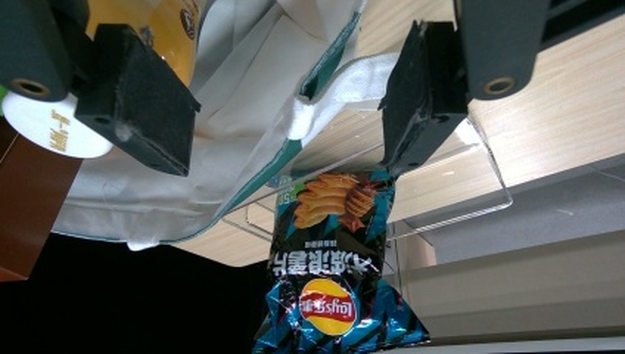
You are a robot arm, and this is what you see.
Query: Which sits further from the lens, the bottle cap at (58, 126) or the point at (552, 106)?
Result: the point at (552, 106)
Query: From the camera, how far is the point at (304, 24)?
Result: about 22.1 cm
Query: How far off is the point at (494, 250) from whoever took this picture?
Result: about 213.7 cm
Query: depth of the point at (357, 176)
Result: about 35.5 cm
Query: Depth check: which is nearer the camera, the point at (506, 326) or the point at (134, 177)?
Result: the point at (134, 177)
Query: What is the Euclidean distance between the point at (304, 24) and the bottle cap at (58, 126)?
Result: about 16.9 cm
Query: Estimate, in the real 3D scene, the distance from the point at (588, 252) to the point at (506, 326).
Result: about 41.3 cm
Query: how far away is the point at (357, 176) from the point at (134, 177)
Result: about 21.7 cm
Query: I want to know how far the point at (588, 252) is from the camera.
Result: about 118.7 cm
